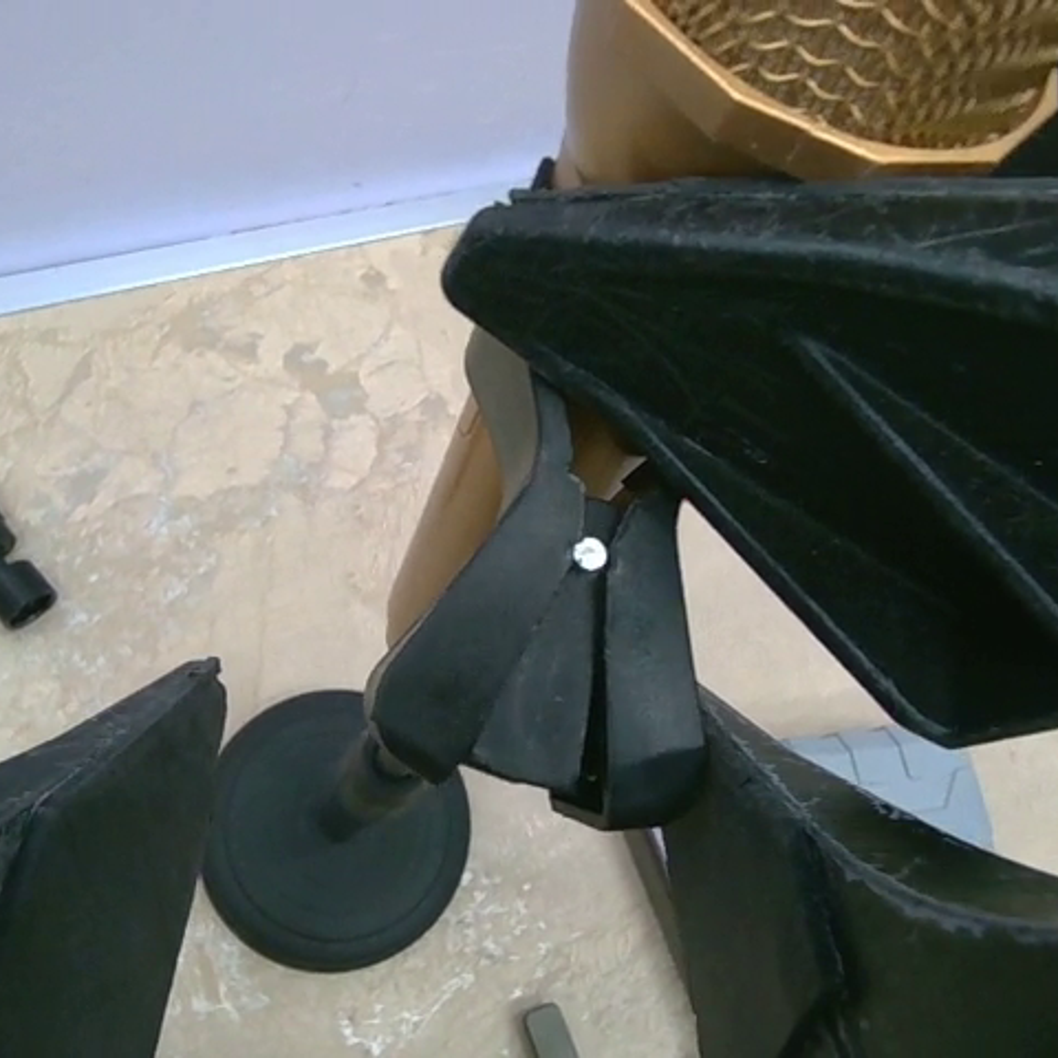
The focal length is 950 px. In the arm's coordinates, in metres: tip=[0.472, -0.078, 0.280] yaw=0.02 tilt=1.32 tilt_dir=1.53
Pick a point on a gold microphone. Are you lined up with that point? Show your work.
Gold microphone: at (814, 89)
Going straight down, the gripper lands at: (437, 692)
Gap right in the image ≈ 0.015 m
Gap up in the image ≈ 0.024 m
Image right, in the arm's axes = (cos(yaw), sin(yaw)) = (cos(0.02), sin(0.02)) = (1.000, 0.020)
Image up, in the arm's axes = (-sin(yaw), cos(yaw)) = (-0.020, 1.000)
Move = gap right × image right + gap up × image up = 0.015 × (1.000, 0.020) + 0.024 × (-0.020, 1.000) = (0.015, 0.024) m
New position = tip + move = (0.472, -0.078) + (0.015, 0.024) = (0.487, -0.054) m
Distance to move = √(0.015² + 0.024²) = 0.028 m
Lined up (within 0.02 m)? 0.028 ≥ 0.02, so no
